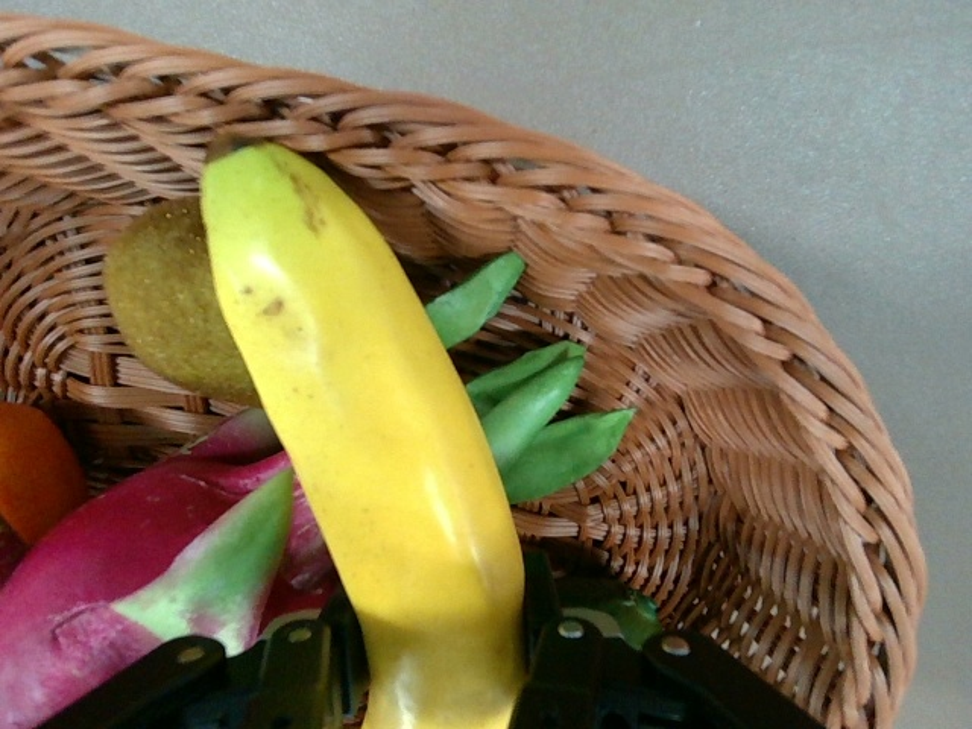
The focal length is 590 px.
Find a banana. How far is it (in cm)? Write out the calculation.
Pixel: (356, 378)
Opposite edges: (291, 457), (466, 397)
Apparent size = √((466 - 291)² + (457 - 397)²) = 185 px
Actual size ≈ 3.5 cm
Depth = focal length · actual size / apparent size = 590 · 3.5 / 185 = 11.2 cm
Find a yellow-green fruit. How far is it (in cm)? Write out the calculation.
Pixel: (160, 292)
Opposite edges: (142, 214), (196, 393)
Apparent size = √((196 - 142)² + (393 - 214)²) = 187 px
Actual size ≈ 4.5 cm
Depth = focal length · actual size / apparent size = 590 · 4.5 / 187 = 14.2 cm
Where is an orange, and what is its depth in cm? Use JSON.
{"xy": [41, 474], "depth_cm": 18.5}
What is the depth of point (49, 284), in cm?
19.0
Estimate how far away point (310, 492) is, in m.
0.11
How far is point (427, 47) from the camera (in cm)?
16.8
